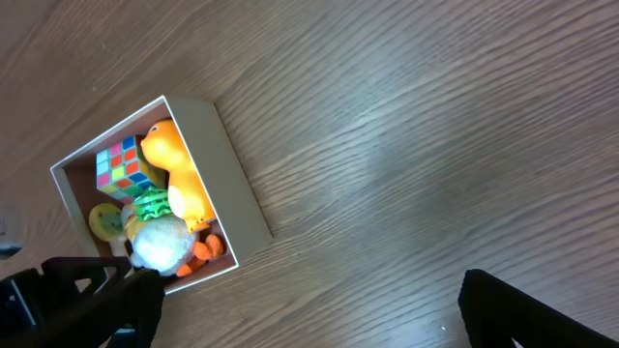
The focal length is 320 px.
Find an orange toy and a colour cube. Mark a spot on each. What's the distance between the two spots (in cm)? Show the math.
Orange toy: at (166, 154), depth ≈ 36.0 cm
Colour cube: at (128, 175), depth ≈ 36.3 cm
Gap in the image plane ≈ 5.3 cm
Depth gap = 36.3 - 36.0 = 0.3 cm
Distance = √(gap in the image plane² + depth gap²) = √(5.3² + 0.3²) = 5.3 cm
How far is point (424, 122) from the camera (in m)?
0.336
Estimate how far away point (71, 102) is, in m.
0.476
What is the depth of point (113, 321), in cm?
7.4
